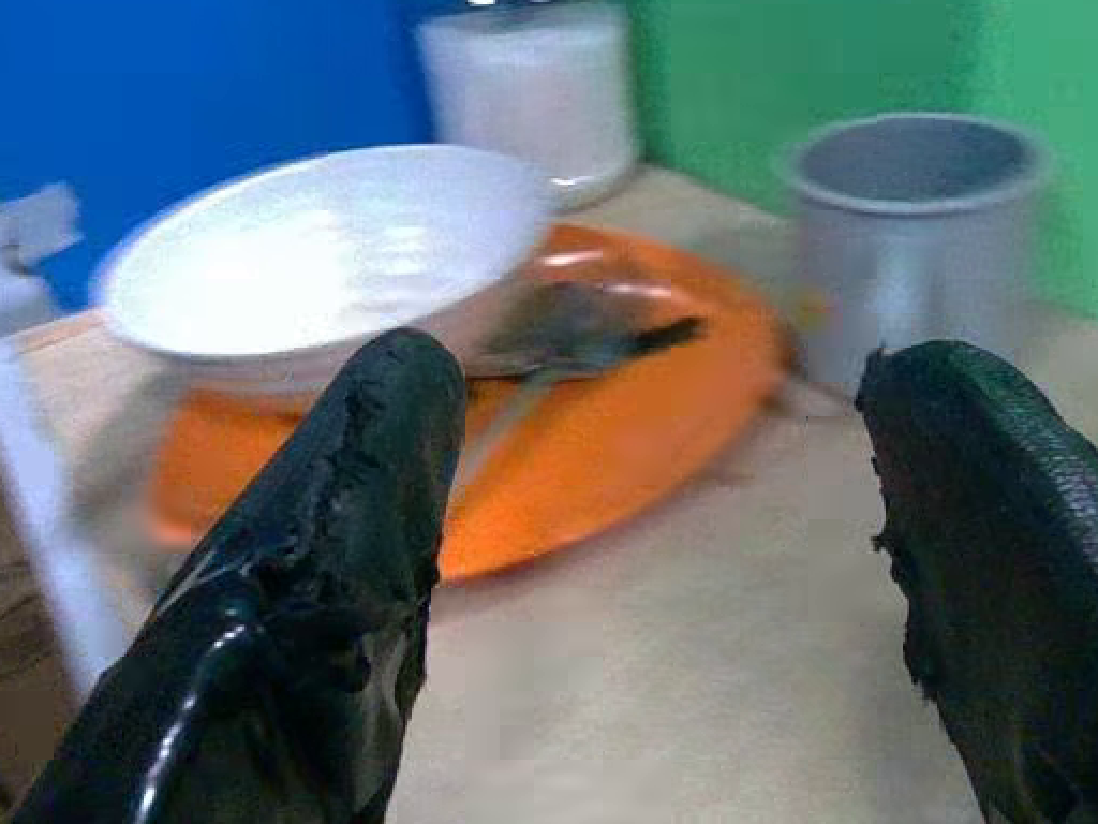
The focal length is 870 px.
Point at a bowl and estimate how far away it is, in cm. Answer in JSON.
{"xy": [256, 282], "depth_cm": 36.0}
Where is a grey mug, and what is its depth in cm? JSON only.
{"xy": [953, 265], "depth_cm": 26.3}
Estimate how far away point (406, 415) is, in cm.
8.2
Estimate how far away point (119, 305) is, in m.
0.312
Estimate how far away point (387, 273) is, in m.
0.374
